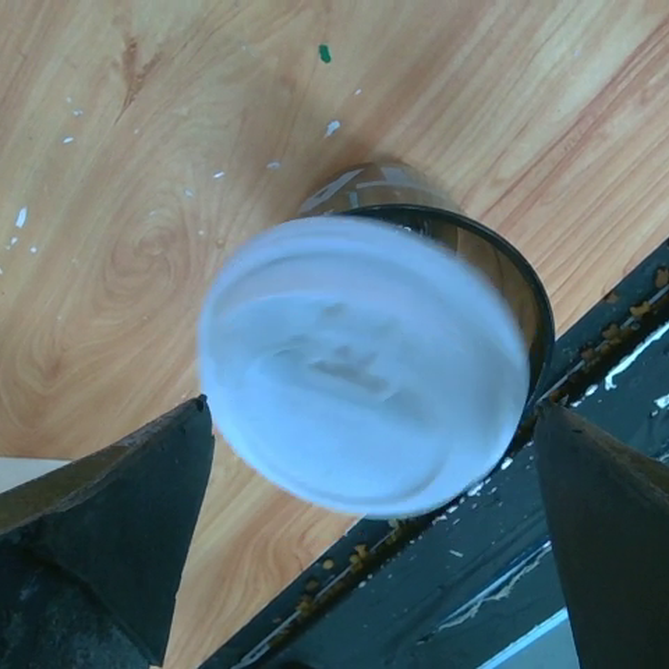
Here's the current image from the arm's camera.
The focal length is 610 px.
- What's the straight-line gap from fingertip to the lid, in mm?
- Distance is 30 mm.
